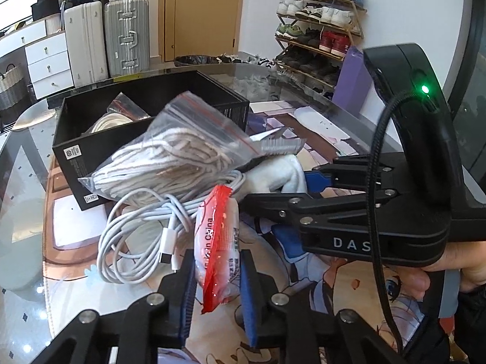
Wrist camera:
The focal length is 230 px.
Is a gripper opening of 0.9 centimetres too small to fit around the red-edged packet?
(A) Yes
(B) No
Answer: (A)
What horizontal direction, left or right, takes the black box located at x=79, y=154 to the red-edged packet in this picture?
(A) right
(B) left
Answer: (A)
Which vertical direction in the frame gets the black box located at x=79, y=154 over to the red-edged packet?
(A) up
(B) down
Answer: (B)
